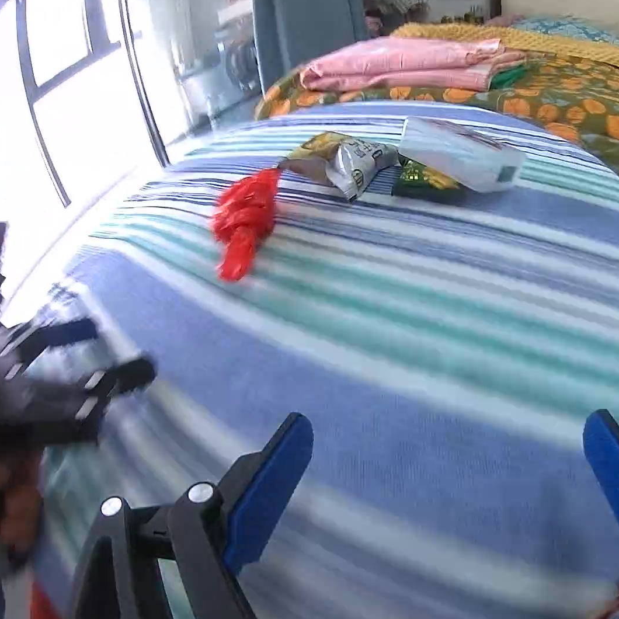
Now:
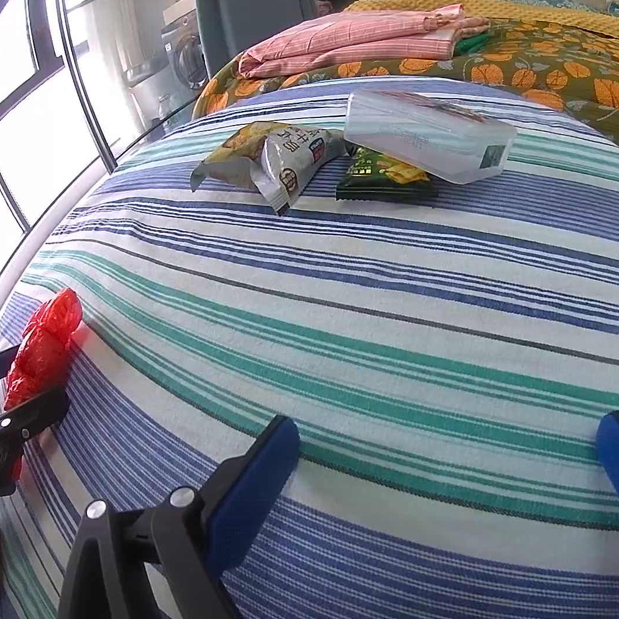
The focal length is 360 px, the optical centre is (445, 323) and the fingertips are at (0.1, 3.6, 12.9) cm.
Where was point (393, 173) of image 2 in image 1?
[434, 180]
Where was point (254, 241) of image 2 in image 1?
[326, 220]
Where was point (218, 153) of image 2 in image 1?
[299, 152]
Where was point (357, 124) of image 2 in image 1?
[409, 143]
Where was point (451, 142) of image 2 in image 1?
[476, 162]
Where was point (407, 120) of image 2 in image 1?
[446, 142]
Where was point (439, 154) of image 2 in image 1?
[467, 170]
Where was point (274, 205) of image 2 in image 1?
[346, 194]
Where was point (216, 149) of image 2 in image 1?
[296, 149]
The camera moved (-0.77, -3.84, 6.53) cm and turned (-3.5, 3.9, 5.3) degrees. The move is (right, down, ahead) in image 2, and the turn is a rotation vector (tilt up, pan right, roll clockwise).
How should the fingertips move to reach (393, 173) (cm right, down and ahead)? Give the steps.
In image 1: (434, 180)
Lens distortion: small
With the camera's turn undone = (434, 180) rotated by (3.5, -3.9, -5.3) degrees = (394, 156)
Parallax in y = 156 − 173 = -17 px
Pixels from centre = 156 − 323 = -167 px
Depth = (focal length × move down − pixels from centre × move ahead) ÷ parallax = (360 × (-3.84) − (-167) × 6.53) ÷ (-17) = (-1382.4 − (-1090.51)) ÷ (-17) = -291.89 ÷ (-17) = 17.2 cm
Right of the camera ≈ -2.7 cm
Down from the camera ≈ -7.6 cm
Offset = (right, down, depth) − fingertips = (-2.7, -7.6, 17.2) − (0.1, 3.6, 12.9) = (-2.8, -11.2, 4.3) cm
Between the fingers? no
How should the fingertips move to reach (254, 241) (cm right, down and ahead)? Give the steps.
In image 1: (326, 220)
Lens distortion: noticeable, but triangulation still works here
With the camera's turn undone = (326, 220) rotated by (3.5, -3.9, -5.3) degrees = (285, 206)
Parallax in y = 206 − 241 = -35 px
Pixels from centre = 206 − 323 = -117 px
Depth = (focal length × move down − pixels from centre × move ahead) ÷ parallax = (360 × (-3.84) − (-117) × 6.53) ÷ (-35) = (-1382.4 − (-764.01)) ÷ (-35) = -618.39 ÷ (-35) = 17.7 cm
Right of the camera ≈ -10.8 cm
Down from the camera ≈ -4.6 cm
Offset = (right, down, depth) − fingertips = (-10.8, -4.6, 17.7) − (0.1, 3.6, 12.9) = (-10.9, -8.2, 4.8) cm
Between the fingers? no
